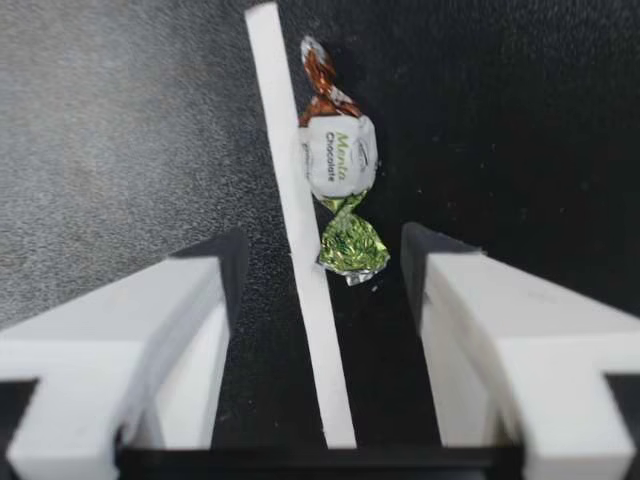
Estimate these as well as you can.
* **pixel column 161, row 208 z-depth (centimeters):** 18.5
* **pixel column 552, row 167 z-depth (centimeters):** 16.8
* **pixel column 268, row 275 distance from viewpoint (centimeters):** 18.4
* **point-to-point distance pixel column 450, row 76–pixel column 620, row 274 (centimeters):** 7.0
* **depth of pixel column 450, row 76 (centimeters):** 16.7
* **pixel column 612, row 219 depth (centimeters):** 16.8
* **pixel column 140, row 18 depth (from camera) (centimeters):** 17.7
